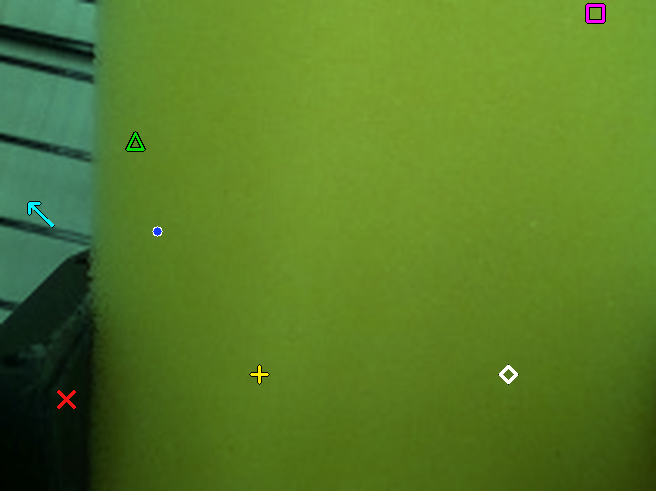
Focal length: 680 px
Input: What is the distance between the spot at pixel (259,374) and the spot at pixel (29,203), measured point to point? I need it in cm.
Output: 13.0
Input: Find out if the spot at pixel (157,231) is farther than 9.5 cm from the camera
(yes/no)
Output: no
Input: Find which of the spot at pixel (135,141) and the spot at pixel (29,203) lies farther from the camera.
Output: spot at pixel (29,203)
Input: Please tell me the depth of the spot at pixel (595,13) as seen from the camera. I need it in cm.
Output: 7.3
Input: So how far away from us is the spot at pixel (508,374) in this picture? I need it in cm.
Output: 7.1
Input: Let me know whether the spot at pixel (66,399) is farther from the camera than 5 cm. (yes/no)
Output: yes
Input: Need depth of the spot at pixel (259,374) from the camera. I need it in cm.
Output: 7.0
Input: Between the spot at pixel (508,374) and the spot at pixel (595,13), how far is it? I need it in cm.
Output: 4.0
